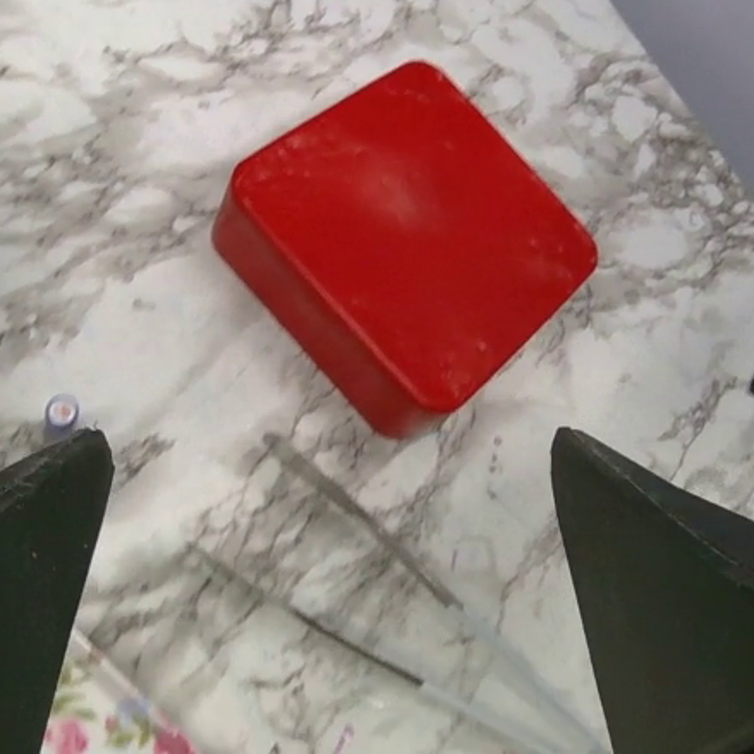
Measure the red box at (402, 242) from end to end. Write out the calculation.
Actual span ≈ 18.1 cm
Edges: (299, 128), (507, 359)
Apparent span = √((507 - 299)² + (359 - 128)²) = 311 px
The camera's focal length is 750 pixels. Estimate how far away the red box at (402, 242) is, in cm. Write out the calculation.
Depth = focal length · actual span / apparent span = 750 · 18.1 / 311 = 43.6 cm
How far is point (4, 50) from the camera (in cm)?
45.8
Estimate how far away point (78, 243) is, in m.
0.433
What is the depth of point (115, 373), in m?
0.416
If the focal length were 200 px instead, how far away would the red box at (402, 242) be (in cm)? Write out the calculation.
Depth = focal length · actual span / apparent span = 200 · 18.1 / 311 = 11.6 cm
